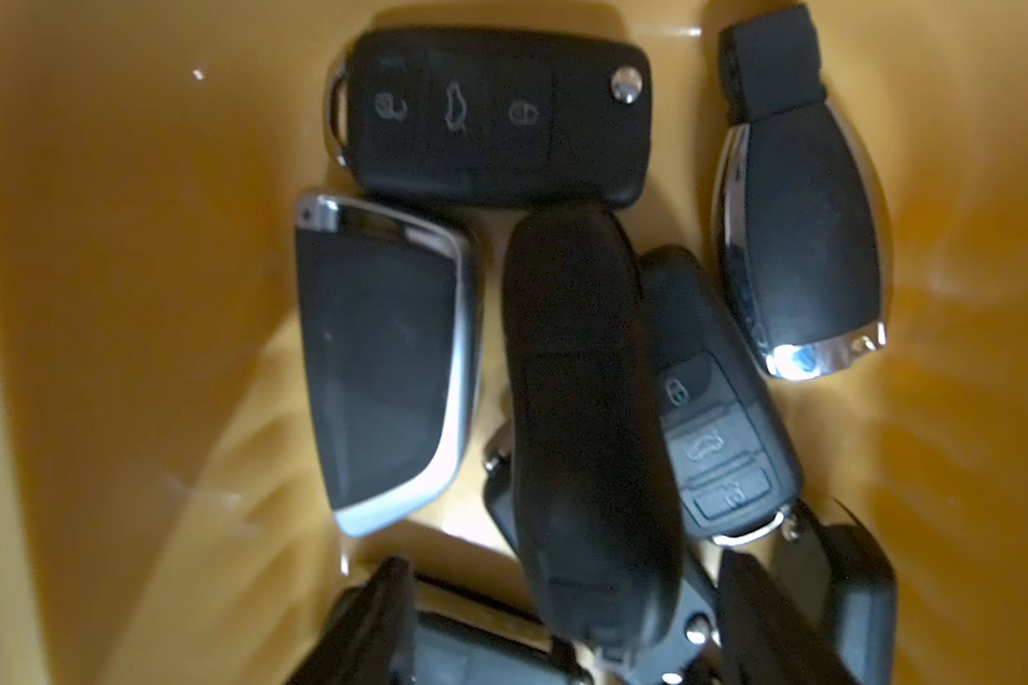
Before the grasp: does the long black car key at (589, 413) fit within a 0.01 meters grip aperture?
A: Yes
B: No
B
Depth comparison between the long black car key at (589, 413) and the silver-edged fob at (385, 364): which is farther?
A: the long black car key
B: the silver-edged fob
B
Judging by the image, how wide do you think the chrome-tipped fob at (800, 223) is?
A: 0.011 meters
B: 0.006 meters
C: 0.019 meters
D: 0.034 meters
D
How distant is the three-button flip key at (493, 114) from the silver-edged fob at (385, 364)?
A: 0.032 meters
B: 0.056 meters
B
